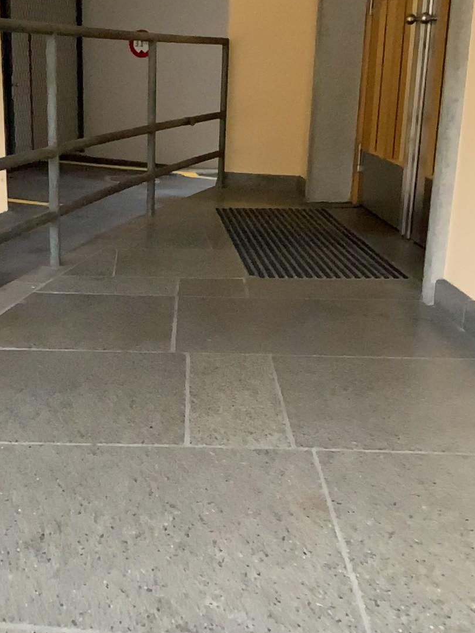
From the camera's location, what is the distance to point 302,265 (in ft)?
12.7

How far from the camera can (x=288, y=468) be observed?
1.98 m

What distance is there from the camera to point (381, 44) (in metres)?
4.79

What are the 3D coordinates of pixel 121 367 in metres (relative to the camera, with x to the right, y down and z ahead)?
(-0.32, 0.14, 2.56)

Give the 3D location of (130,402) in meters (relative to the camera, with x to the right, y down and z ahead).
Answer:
(-0.26, 0.21, 2.31)

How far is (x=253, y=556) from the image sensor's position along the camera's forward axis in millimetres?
1627

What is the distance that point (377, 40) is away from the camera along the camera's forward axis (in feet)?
15.9

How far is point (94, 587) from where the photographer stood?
4.94 feet

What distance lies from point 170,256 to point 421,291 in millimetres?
1106

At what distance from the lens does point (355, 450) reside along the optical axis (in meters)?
2.08

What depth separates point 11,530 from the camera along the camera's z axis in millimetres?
1672

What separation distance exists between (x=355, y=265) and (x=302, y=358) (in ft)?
4.23

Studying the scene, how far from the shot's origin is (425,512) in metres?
1.80

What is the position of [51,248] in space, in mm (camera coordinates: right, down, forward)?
(-717, -264, 3576)
